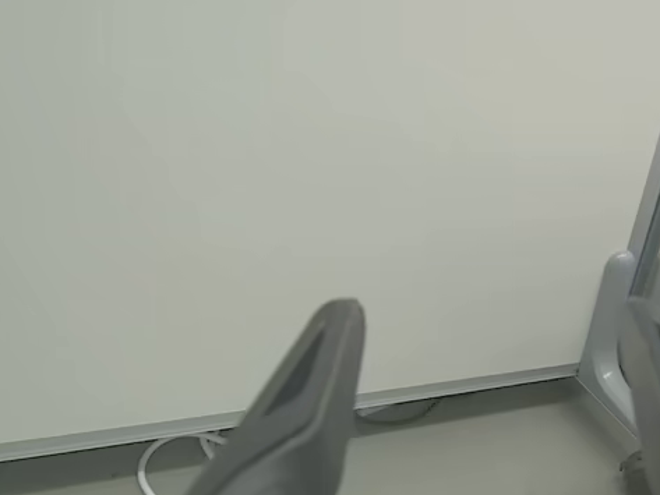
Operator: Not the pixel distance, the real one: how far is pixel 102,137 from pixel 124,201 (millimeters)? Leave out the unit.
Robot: 56
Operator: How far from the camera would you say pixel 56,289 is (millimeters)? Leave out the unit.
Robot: 644
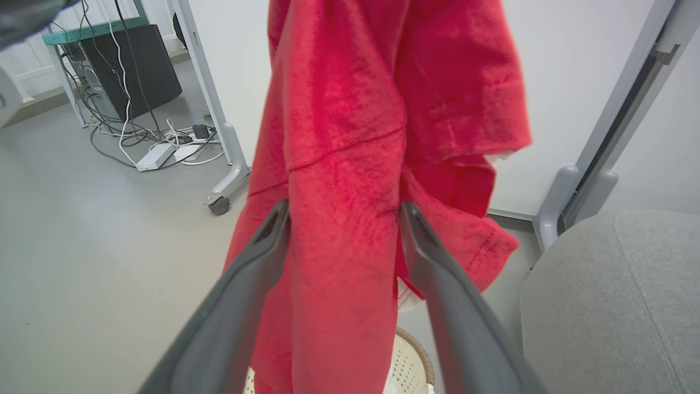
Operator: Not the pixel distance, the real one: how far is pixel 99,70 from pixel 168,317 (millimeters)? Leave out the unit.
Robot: 1520
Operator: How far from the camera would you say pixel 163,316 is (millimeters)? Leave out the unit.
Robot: 615
